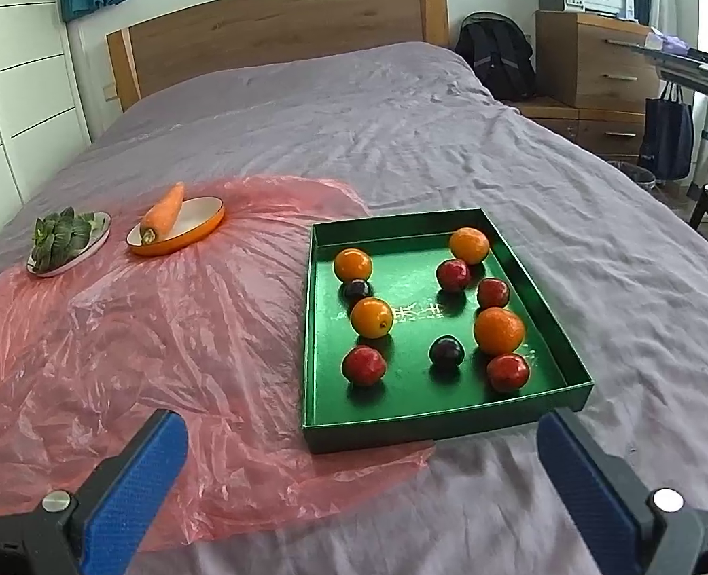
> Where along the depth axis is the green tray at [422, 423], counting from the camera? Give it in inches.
11.0 inches
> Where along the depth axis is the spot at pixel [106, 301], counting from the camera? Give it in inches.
19.0 inches
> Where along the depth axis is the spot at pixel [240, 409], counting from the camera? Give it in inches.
12.7 inches
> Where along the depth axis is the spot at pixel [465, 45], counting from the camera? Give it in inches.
61.4 inches
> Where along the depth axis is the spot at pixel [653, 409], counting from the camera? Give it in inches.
10.2 inches
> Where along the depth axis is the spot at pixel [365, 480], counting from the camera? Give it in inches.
9.7 inches
